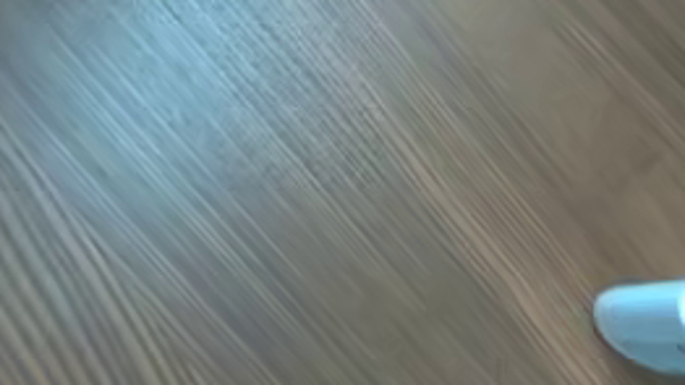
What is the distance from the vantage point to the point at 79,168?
0.370 metres

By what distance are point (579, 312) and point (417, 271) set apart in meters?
0.075

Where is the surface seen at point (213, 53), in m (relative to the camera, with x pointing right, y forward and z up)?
(-0.057, 0.381, 0.062)

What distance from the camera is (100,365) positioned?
35.8cm

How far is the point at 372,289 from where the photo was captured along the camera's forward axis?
0.369 metres

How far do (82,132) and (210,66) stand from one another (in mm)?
62

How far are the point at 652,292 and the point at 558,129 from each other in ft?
0.314

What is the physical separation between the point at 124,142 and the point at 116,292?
0.064 m

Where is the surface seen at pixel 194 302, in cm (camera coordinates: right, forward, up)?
(-6.2, 36.4, -4.6)

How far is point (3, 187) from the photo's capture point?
367 mm

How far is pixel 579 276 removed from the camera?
1.233 ft

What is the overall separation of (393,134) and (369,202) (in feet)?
0.107

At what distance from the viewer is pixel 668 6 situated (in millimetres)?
399

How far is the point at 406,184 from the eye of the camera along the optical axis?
0.377 metres

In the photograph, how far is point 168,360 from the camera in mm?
360

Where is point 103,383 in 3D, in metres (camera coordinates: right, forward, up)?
(-0.098, 0.357, -0.078)

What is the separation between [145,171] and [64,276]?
0.180 ft

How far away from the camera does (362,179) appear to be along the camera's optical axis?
14.83 inches
